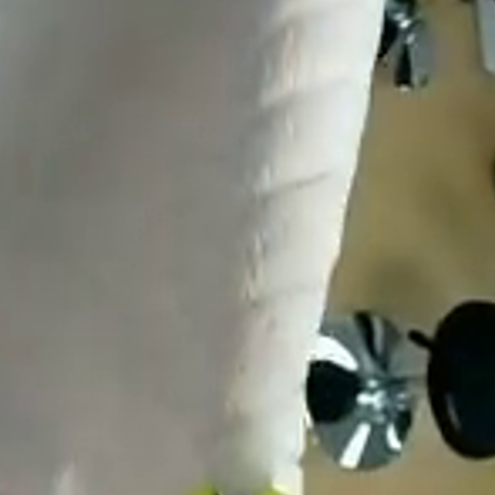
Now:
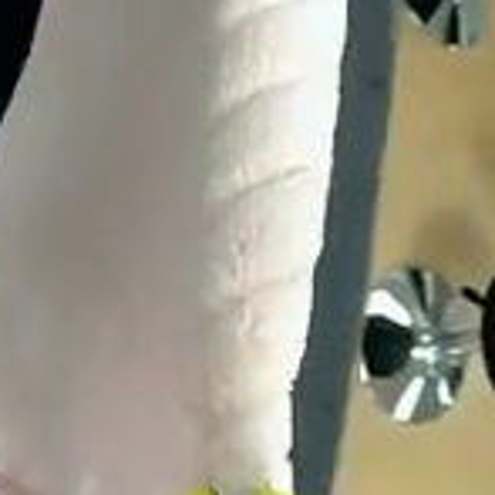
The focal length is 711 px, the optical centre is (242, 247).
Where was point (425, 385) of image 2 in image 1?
[372, 431]
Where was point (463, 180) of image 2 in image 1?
[411, 223]
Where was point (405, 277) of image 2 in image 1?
[353, 321]
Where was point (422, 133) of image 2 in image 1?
[369, 172]
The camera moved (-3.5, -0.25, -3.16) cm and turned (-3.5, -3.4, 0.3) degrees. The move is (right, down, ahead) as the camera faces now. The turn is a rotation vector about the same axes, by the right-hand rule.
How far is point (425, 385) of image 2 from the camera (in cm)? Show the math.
Match in image 1: (372, 431)
Lens distortion: too large to triangulate
Depth by eye ≈ 150.6 cm
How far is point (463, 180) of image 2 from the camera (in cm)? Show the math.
Match in image 1: (411, 223)
Lens distortion: too large to triangulate
Depth by eye ≈ 166.5 cm
